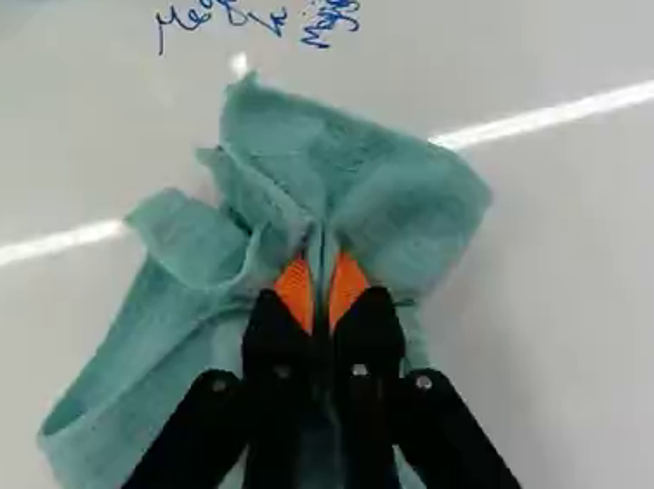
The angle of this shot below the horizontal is 75 degrees.
